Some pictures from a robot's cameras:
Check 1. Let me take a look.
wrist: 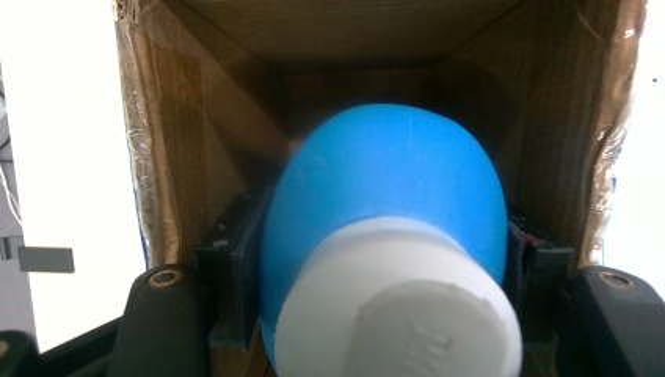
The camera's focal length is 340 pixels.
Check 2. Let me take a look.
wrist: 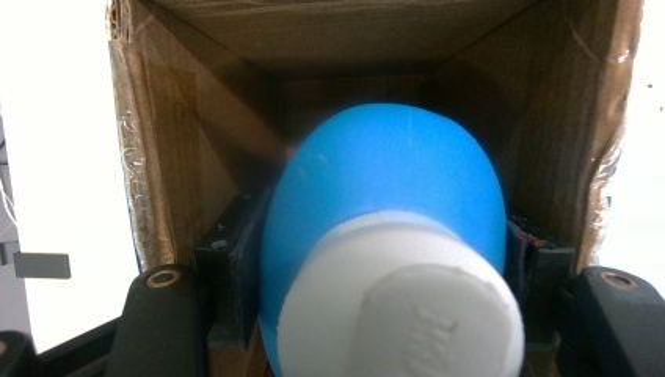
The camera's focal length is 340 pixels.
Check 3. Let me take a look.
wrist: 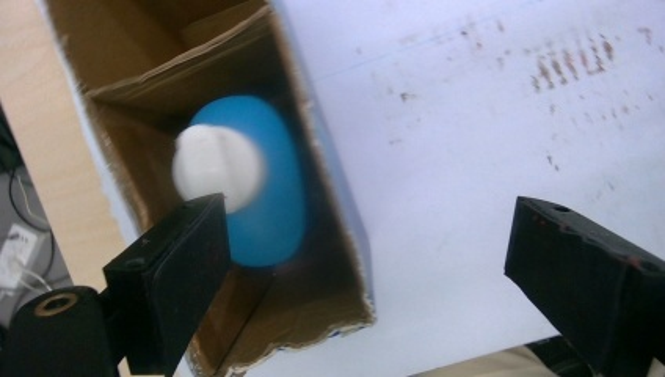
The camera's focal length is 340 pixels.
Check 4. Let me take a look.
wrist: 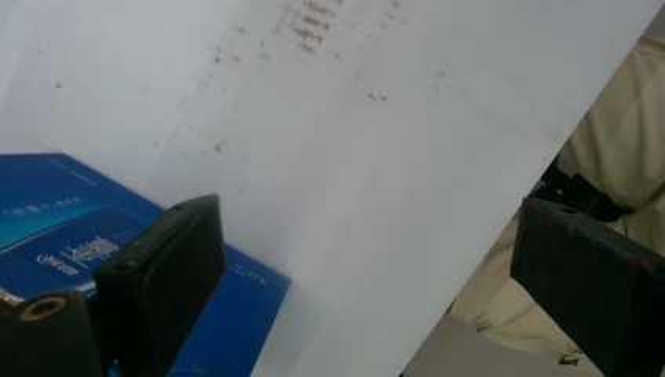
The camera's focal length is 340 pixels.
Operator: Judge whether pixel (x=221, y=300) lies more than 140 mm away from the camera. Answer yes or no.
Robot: Yes
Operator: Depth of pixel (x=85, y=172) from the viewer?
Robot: It's about 289 mm away.
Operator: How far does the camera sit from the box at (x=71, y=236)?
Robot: That's 208 mm.
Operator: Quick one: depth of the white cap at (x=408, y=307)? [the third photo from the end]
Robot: Close to 51 mm.
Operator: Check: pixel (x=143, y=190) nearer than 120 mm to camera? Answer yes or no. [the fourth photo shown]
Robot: No
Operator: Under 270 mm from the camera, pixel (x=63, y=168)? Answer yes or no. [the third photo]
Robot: No
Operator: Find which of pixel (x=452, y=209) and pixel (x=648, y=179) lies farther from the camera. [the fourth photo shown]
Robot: Pixel (x=648, y=179) is the farther one.
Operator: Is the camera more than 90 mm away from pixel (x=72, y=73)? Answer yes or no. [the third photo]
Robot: Yes
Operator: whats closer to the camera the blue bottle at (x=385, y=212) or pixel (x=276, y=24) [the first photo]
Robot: The blue bottle at (x=385, y=212), I think.
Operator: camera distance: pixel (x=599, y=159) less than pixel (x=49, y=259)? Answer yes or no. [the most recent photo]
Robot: No
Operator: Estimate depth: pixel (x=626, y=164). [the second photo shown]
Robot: Estimated at 217 mm.
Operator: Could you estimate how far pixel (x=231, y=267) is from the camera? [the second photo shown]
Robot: 69 mm, roughly.
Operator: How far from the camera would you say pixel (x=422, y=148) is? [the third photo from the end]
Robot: Pixel (x=422, y=148) sits about 75 mm away.
